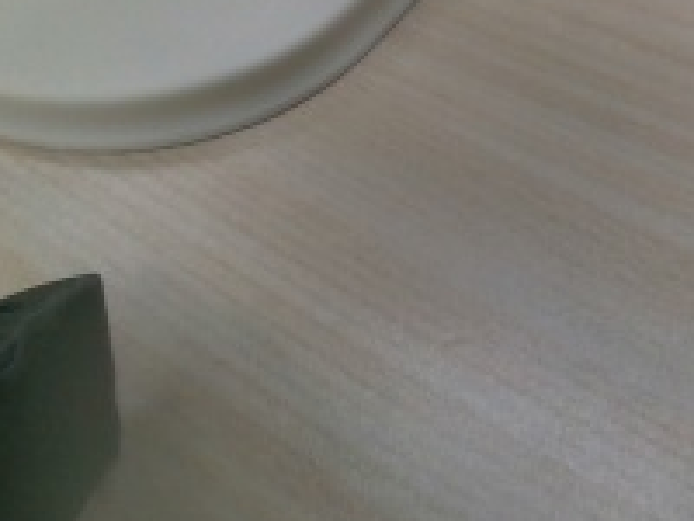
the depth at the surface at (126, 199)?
117 mm.
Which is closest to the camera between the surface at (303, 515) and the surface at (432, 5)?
The surface at (303, 515).
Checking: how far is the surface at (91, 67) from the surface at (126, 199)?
21 mm.
